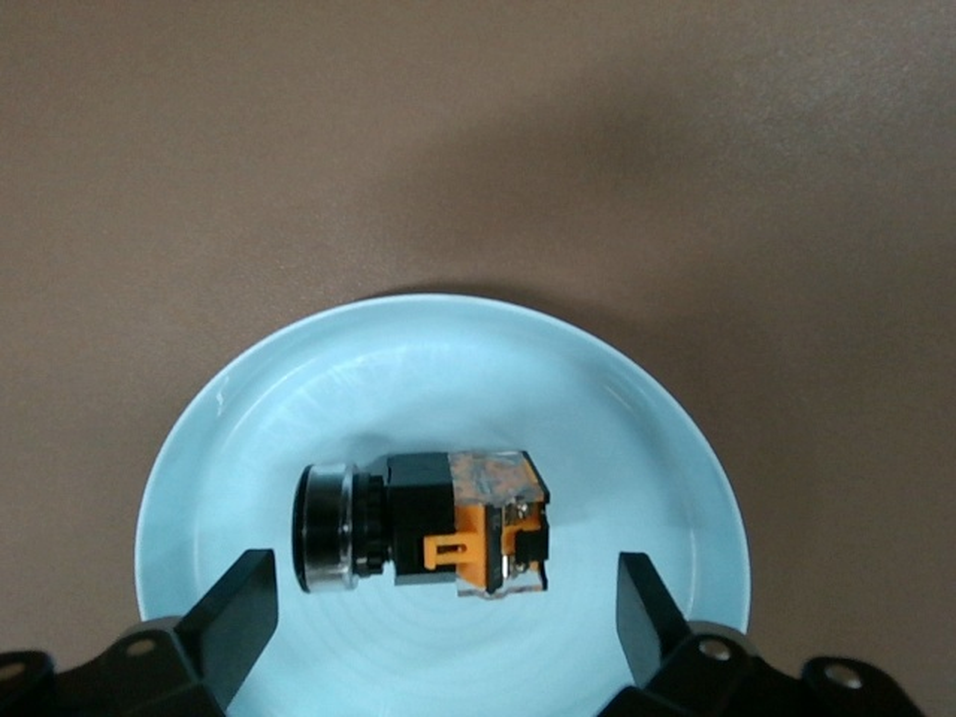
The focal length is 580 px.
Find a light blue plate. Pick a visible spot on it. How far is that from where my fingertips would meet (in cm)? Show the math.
Where the fingertips would meet: at (446, 583), depth ≈ 16.4 cm
Light blue plate: at (363, 381), depth ≈ 17.0 cm
Ahead = object depth - fingertip depth = 17.0 - 16.4 = 0.6 cm
Right of the fingertips ≈ -2.5 cm
Down from the fingertips ≈ -5.7 cm
Straight-line distance = sqrt(ahead^2 + right^2 + down^2) = sqrt(0.6^2 + (-2.5)^2 + (-5.7)^2) = 6.3 cm
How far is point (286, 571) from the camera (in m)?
0.19
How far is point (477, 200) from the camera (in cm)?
16.7
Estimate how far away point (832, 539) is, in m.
0.18
